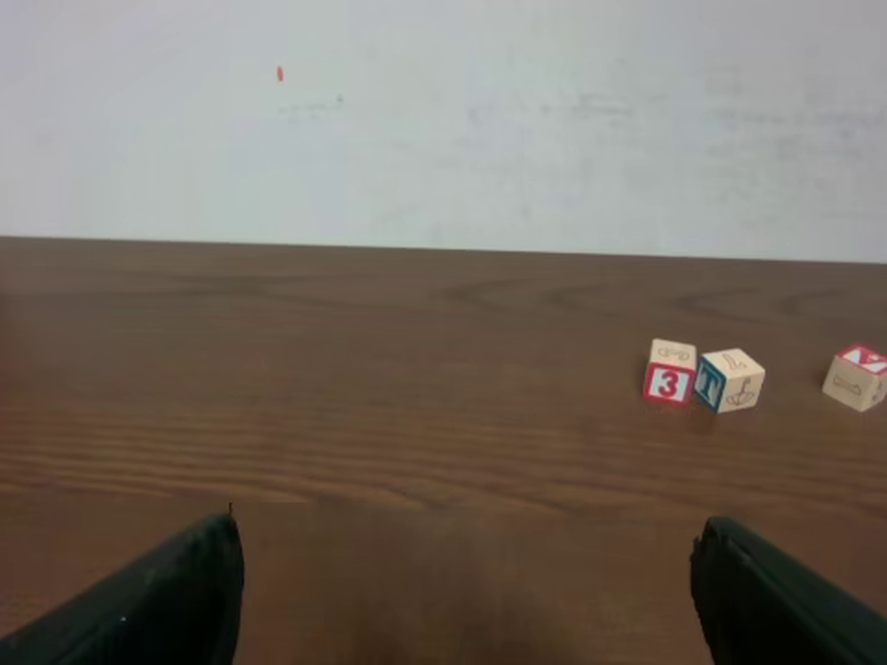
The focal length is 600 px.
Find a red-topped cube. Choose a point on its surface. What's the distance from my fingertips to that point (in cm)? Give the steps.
Where the fingertips would meet: at (463, 546), depth ≈ 9.5 cm
Red-topped cube: at (860, 374), depth ≈ 38.9 cm
Ahead = object depth - fingertip depth = 38.9 - 9.5 = 29.4 cm
Right of the fingertips ≈ 25.6 cm
Down from the fingertips ≈ -0.8 cm
Distance = √(ahead² + right² + down²) = √(29.4² + 25.6² + (-0.8)²) = 39.0 cm
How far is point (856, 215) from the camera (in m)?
0.581
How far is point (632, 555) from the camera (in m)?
0.297
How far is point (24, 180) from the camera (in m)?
0.589
